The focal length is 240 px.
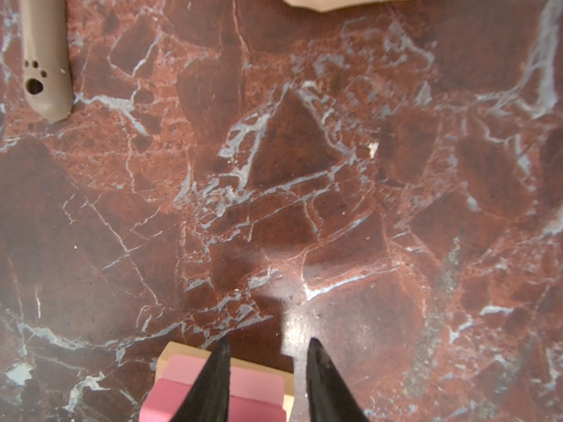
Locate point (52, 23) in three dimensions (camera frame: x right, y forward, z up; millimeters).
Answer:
(-105, 102, 80)

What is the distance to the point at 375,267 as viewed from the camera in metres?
0.12

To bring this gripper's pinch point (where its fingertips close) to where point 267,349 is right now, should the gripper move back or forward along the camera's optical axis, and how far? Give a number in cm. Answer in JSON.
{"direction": "forward", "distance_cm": 4.2}

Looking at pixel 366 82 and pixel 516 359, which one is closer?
pixel 366 82

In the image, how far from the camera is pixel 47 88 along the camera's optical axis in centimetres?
10.4

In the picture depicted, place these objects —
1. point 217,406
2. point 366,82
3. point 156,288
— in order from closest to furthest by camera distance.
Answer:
point 217,406
point 366,82
point 156,288

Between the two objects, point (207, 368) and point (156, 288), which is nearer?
point (207, 368)

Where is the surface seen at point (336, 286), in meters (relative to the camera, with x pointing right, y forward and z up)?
(0.028, 0.127, -0.037)

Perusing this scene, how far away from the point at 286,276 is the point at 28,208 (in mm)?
149

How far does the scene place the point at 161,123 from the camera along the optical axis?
11.4cm

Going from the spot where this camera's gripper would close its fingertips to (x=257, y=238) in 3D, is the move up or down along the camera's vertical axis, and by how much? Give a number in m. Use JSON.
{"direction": "up", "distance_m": 0.037}

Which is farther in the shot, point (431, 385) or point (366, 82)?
point (431, 385)

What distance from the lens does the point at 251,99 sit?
11.1 cm

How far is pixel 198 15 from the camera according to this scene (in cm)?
10.5

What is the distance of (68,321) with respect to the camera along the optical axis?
0.14 meters

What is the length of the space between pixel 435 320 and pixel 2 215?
0.804ft

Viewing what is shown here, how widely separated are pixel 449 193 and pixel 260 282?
0.10 m

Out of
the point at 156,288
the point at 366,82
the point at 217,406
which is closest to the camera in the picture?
the point at 217,406

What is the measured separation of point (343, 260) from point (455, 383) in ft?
0.30

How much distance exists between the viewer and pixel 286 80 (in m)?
0.11

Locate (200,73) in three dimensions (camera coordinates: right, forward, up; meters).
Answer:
(-0.039, 0.110, 0.061)

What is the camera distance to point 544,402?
136 mm

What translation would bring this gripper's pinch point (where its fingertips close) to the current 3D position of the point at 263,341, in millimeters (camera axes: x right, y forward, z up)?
(-3, 41, -19)

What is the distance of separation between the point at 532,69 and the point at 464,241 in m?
0.07

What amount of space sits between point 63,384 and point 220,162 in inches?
6.83

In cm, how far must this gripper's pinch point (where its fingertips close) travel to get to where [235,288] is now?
4.2

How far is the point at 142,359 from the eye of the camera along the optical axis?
0.14 meters
